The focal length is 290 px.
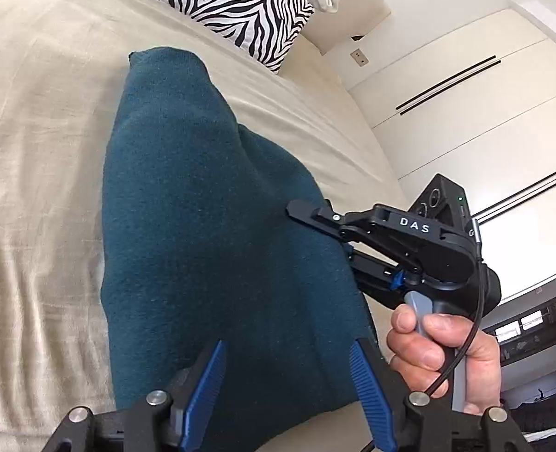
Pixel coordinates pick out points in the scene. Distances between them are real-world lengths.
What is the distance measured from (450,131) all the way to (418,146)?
216mm

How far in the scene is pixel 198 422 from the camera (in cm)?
6.6

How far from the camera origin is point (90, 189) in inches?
6.00

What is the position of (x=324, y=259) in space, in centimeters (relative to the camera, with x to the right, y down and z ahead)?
(3.3, 2.3, 19.8)

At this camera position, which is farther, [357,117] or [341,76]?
[341,76]

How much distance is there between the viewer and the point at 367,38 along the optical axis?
54.76 inches

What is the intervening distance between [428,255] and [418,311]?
0.039 metres

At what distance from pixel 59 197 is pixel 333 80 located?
1.103m

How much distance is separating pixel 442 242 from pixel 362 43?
1753mm

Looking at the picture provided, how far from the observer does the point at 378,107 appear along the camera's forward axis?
160.3 cm

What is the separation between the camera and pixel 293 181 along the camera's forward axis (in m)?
0.247

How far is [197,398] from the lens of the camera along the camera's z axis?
0.230ft

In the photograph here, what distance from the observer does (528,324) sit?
230.2cm

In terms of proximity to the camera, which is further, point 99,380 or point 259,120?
point 259,120

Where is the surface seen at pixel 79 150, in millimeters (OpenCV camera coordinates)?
(-133, -56, 153)

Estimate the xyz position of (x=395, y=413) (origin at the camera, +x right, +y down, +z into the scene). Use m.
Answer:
(0.032, 0.050, 0.060)

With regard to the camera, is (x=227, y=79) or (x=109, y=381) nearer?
(x=109, y=381)

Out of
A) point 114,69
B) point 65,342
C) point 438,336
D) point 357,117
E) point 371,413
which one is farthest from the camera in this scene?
point 357,117

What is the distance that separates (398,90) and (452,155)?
551 mm

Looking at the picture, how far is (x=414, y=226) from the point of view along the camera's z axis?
0.157 meters

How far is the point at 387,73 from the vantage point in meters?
1.582

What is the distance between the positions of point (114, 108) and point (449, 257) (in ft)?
0.856

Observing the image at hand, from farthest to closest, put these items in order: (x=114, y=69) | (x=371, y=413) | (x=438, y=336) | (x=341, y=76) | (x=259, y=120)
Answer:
(x=341, y=76) → (x=259, y=120) → (x=114, y=69) → (x=438, y=336) → (x=371, y=413)
